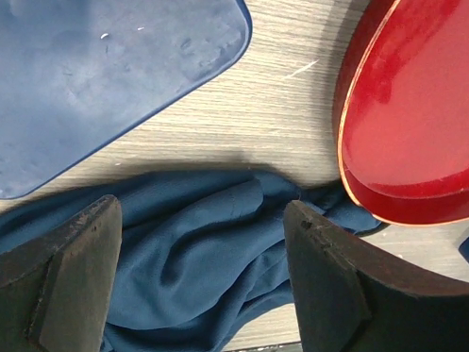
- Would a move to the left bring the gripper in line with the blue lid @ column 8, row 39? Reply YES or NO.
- YES
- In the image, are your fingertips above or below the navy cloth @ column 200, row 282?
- above
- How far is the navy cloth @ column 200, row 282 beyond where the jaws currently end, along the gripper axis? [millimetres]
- 32 millimetres
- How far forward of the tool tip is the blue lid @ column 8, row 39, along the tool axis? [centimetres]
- 7.8 centimetres
